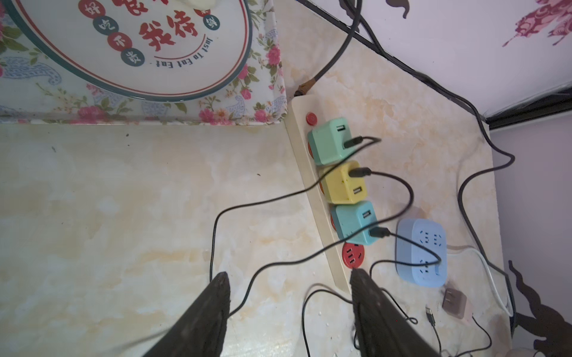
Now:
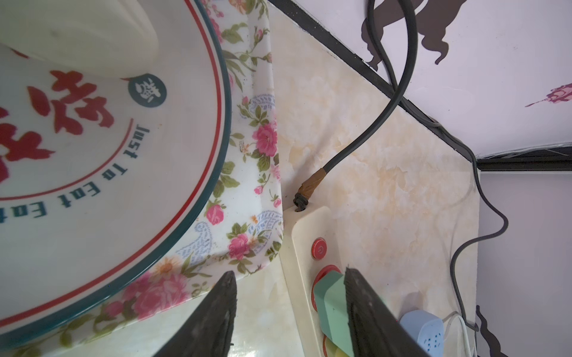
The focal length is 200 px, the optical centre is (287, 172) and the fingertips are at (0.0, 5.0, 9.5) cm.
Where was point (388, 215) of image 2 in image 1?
[378, 133]
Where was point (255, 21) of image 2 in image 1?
out of view
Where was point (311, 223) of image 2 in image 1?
[305, 101]
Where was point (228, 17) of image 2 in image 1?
out of view
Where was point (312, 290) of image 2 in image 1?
[308, 142]
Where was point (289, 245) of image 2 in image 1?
[291, 113]
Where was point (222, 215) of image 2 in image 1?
[250, 95]
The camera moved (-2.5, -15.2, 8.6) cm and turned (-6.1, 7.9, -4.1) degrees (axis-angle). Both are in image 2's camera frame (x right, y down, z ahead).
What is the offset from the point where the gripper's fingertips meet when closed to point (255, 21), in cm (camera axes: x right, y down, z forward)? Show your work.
Same point in image 1: out of view, so can't triangulate
Depth ≈ 15.7 cm
Right of the camera ≈ -2.6 cm
Down from the camera ≈ -11.1 cm
Offset = (right, down, depth) - fingertips = (-2.6, -11.1, 15.7) - (0.0, 5.0, 9.5) = (-2.6, -16.1, 6.2) cm
Between the fingers? no
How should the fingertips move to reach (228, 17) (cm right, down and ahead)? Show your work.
Same point in image 1: out of view, so can't triangulate
Depth ≈ 15.1 cm
Right of the camera ≈ -4.5 cm
Down from the camera ≈ -11.0 cm
Offset = (right, down, depth) - fingertips = (-4.5, -11.0, 15.1) - (0.0, 5.0, 9.5) = (-4.5, -16.0, 5.6) cm
Between the fingers? no
